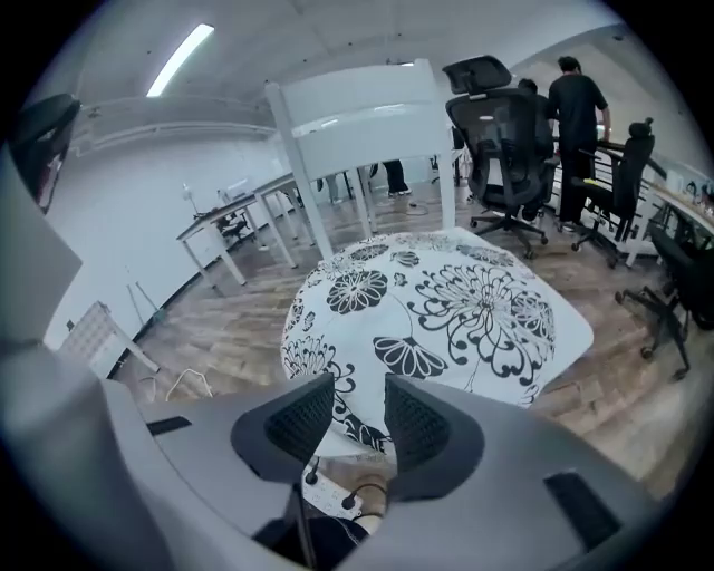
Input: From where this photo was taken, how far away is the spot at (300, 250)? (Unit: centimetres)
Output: 186.2 centimetres
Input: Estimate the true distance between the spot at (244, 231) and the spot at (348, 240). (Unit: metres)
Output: 3.215 metres
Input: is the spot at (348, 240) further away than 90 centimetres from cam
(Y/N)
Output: Y
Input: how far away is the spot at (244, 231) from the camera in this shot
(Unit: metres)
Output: 3.429 metres
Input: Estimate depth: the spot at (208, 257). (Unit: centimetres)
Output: 261.3 centimetres
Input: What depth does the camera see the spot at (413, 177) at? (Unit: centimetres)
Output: 420.9 centimetres
